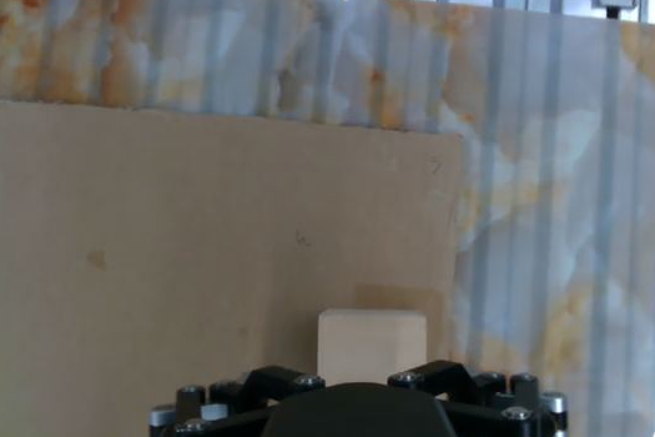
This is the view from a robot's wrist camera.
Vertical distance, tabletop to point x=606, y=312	0.0 cm
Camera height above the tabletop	38.9 cm
